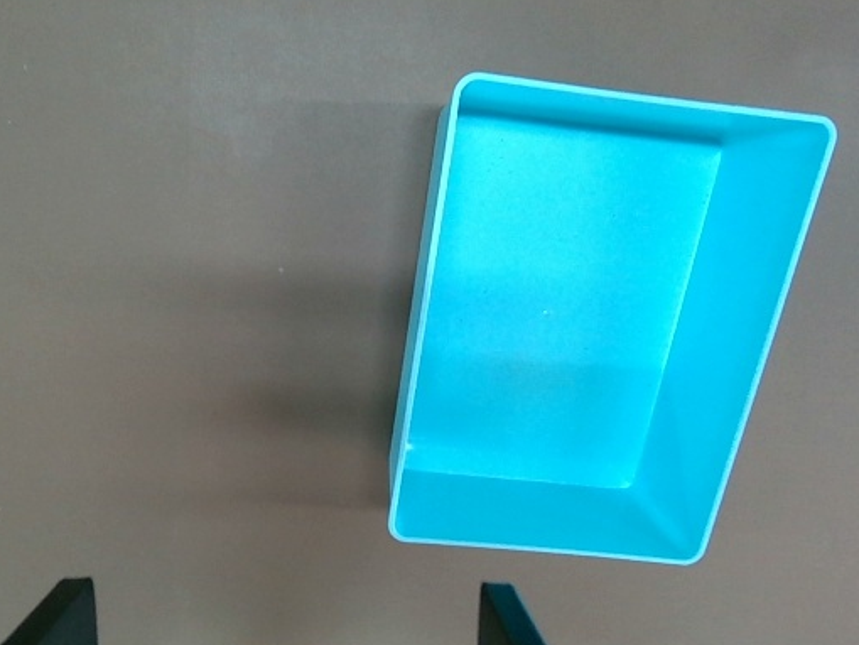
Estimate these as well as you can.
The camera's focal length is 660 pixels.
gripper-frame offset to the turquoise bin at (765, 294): right 30.2 centimetres, up 7.3 centimetres and forward 28.0 centimetres
